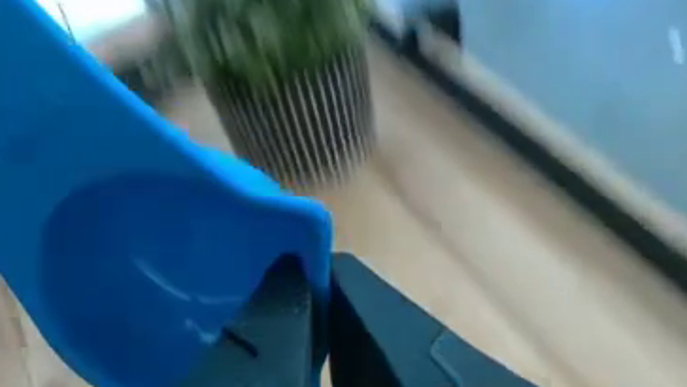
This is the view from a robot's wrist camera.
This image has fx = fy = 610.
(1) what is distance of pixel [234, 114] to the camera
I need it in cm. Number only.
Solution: 45.9
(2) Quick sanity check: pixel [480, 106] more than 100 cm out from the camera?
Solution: no
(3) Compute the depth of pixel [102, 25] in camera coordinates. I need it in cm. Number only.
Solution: 68.3
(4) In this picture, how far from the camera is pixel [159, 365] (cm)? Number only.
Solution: 11.1
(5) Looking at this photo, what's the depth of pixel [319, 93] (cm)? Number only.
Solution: 44.1
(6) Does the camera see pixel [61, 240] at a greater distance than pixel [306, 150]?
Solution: no
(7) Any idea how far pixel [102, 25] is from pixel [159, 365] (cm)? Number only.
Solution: 66.5
